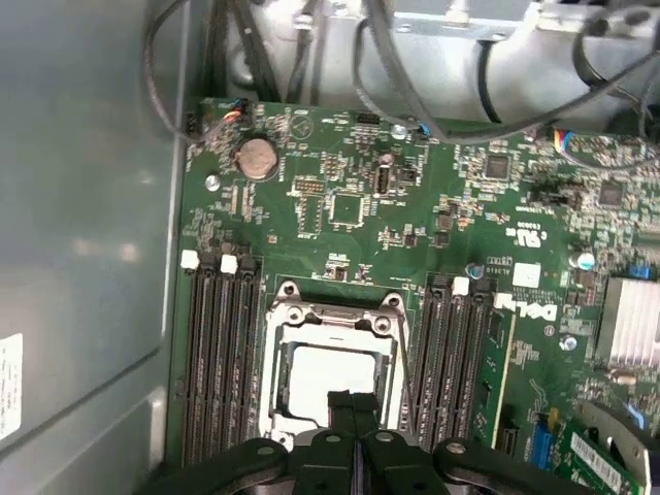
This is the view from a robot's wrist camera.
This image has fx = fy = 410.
Please report the distance between the lens and the green motherboard at (351,206). In meters, please.
0.218 meters
If I'm looking through this camera, how far away is the spot at (356,275), in meters?
0.221 meters
I want to know how far the spot at (100,323) is from the camera. In meters, please.
0.166 meters
Given the spot at (57,244) and the spot at (256,184), return the one farther from the camera.
the spot at (256,184)
